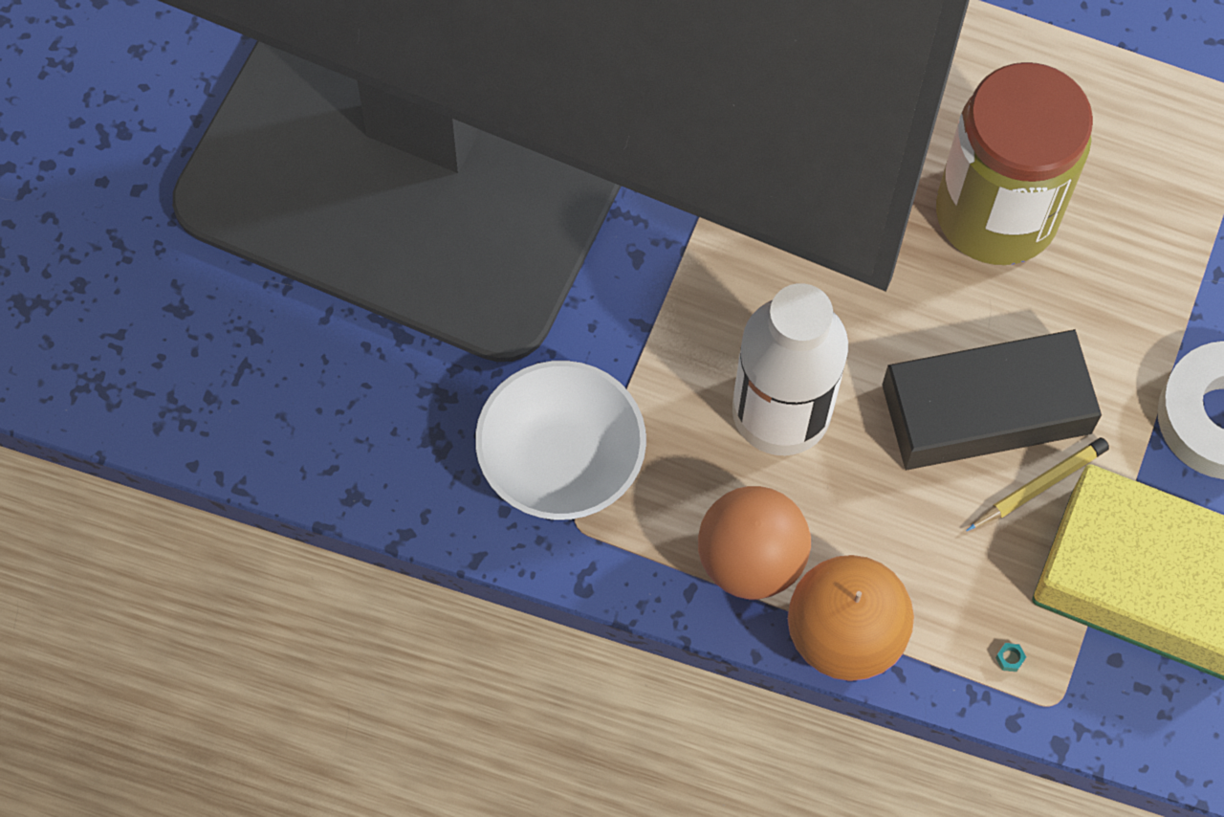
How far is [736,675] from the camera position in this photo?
1.241 meters

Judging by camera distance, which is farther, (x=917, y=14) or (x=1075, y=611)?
(x=1075, y=611)

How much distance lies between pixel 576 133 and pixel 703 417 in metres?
0.174

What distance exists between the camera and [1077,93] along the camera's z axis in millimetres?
1223

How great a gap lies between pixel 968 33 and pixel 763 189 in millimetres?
260

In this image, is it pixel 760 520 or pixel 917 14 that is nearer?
pixel 917 14

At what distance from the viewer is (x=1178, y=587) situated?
47.34 inches

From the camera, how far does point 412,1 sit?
1.144 meters

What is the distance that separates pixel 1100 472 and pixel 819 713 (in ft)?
3.036

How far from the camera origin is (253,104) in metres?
1.331

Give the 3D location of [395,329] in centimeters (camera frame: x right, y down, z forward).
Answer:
(-11.5, -4.2, 129.2)

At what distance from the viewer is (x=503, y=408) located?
1254 millimetres

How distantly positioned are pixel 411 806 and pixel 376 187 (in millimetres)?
899

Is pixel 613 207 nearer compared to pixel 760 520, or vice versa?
pixel 760 520

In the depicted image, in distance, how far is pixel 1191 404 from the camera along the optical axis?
1.259 meters

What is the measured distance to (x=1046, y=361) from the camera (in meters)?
1.255

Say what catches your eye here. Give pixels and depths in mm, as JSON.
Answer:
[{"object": "jar", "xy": [1015, 163], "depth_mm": 1207}, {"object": "bowl", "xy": [560, 440], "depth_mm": 1263}]

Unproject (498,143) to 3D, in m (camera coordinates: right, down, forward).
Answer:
(-0.062, -0.144, 1.323)
